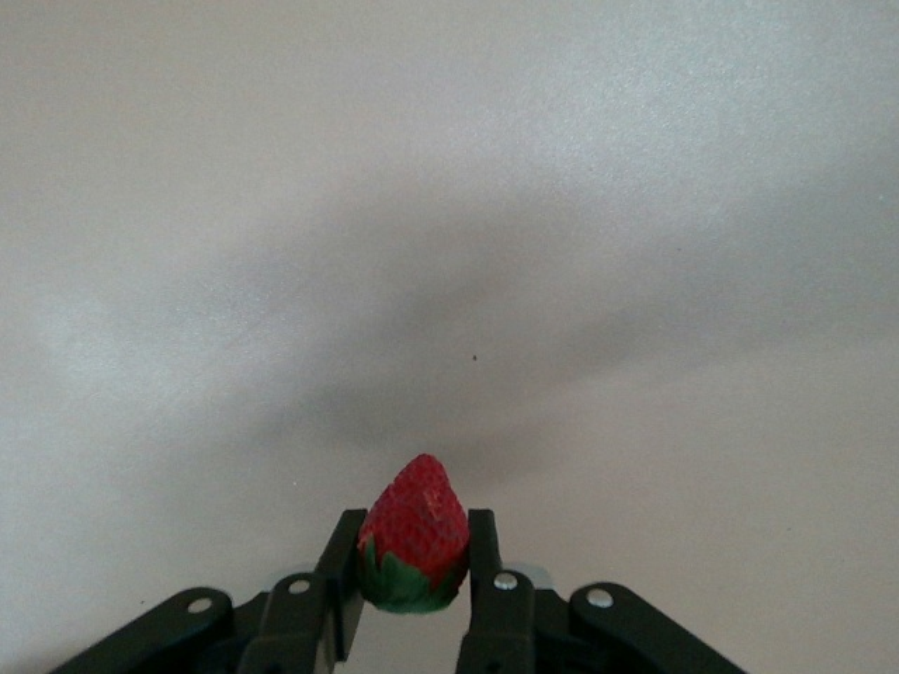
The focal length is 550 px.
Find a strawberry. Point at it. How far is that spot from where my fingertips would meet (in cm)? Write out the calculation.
Where the fingertips would meet: pixel (417, 537), depth ~ 16.4 cm
Strawberry: pixel (413, 532), depth ~ 13.3 cm
Ahead = object depth - fingertip depth = 13.3 - 16.4 = -3.1 cm
Right of the fingertips ~ 0.1 cm
Down from the fingertips ~ -1.2 cm
Total distance = sqrt(ahead**2 + right**2 + down**2) = sqrt((-3.1)**2 + 0.1**2 + (-1.2)**2) = 3.3 cm
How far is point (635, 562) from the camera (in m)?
0.26
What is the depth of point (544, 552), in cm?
26.9
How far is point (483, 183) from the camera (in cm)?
22.6
